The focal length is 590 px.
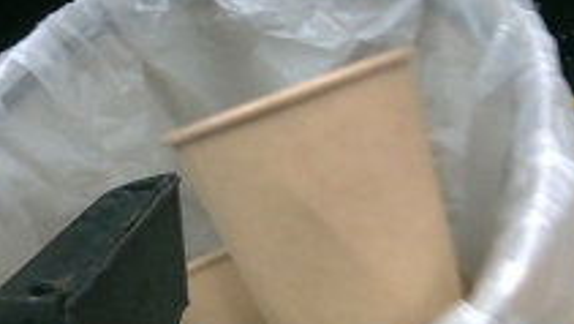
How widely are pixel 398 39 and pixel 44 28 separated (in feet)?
0.467

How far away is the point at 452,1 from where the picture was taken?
241 millimetres

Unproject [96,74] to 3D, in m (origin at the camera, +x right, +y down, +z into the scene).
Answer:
(-0.078, -0.036, 0.257)

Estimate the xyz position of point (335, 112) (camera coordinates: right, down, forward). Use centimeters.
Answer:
(1.3, -1.2, 14.9)

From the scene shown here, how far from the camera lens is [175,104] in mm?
295

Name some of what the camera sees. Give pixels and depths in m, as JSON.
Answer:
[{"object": "paper cup", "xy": [325, 221], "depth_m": 0.158}, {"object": "white liner", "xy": [229, 17], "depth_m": 0.276}]

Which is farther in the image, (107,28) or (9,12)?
(9,12)

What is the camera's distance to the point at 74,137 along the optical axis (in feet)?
0.816

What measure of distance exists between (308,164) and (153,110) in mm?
153

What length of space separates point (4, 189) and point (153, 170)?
95 mm

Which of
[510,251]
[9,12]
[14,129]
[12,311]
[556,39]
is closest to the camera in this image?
[12,311]

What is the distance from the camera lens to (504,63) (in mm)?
211

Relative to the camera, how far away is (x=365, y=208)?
158mm

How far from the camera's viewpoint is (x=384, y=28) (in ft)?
0.835

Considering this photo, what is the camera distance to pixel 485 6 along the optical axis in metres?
0.229

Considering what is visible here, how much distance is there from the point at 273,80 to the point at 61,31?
0.095 meters

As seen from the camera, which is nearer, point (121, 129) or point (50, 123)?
point (50, 123)

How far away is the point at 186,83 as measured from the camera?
291 millimetres
